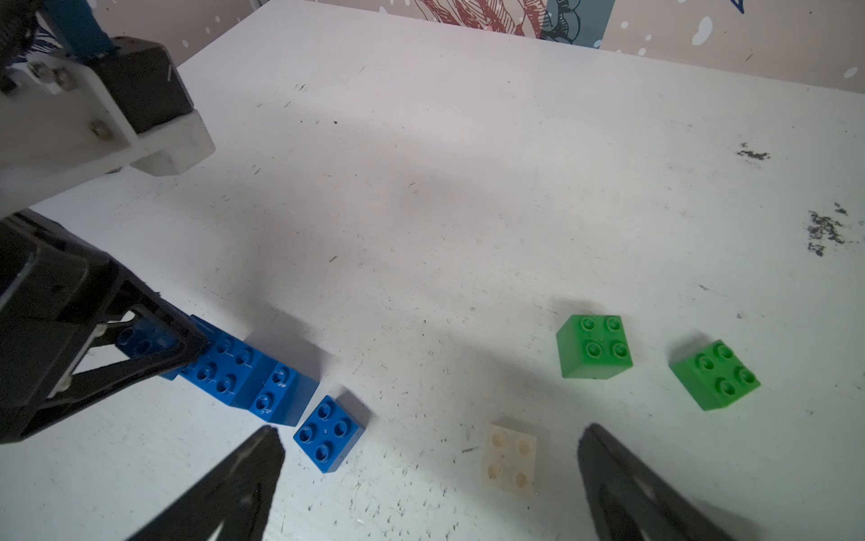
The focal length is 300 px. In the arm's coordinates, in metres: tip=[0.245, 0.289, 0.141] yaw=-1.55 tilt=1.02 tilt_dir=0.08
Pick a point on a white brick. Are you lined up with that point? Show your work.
White brick: at (511, 456)
Where the gripper would land if lowered straight down: (450, 457)
Error right in the picture ≈ 0.038 m
Error up in the picture ≈ 0.000 m
Picture right, in the arm's axes = (cos(yaw), sin(yaw)) = (cos(-1.55), sin(-1.55)) = (0.021, -1.000)
Picture up, in the arm's axes = (-sin(yaw), cos(yaw)) = (1.000, 0.021)
Move = error right × picture right + error up × picture up = 0.038 × (0.021, -1.000) + 0.000 × (1.000, 0.021) = (0.001, -0.038) m
Goal = tip + move = (0.245, 0.289) + (0.001, -0.038) = (0.246, 0.251) m
Length of the move = √(0.001² + (-0.038)²) = 0.038 m
Lined up (within 0.02 m)? 0.038 ≥ 0.02, so no
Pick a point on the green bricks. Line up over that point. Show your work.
Green bricks: at (594, 346)
Where the gripper would land if lowered straight down: (450, 457)
Error right in the picture ≈ 0.095 m
Error up in the picture ≈ 0.056 m
Picture right, in the arm's axes = (cos(yaw), sin(yaw)) = (cos(-1.55), sin(-1.55)) = (0.021, -1.000)
Picture up, in the arm's axes = (-sin(yaw), cos(yaw)) = (1.000, 0.021)
Move = error right × picture right + error up × picture up = 0.095 × (0.021, -1.000) + 0.056 × (1.000, 0.021) = (0.058, -0.094) m
Goal = tip + move = (0.245, 0.289) + (0.058, -0.094) = (0.303, 0.195) m
Length of the move = √(0.058² + (-0.094)²) = 0.110 m
Lined up to begin with (within 0.02 m)? 0.110 ≥ 0.02, so no
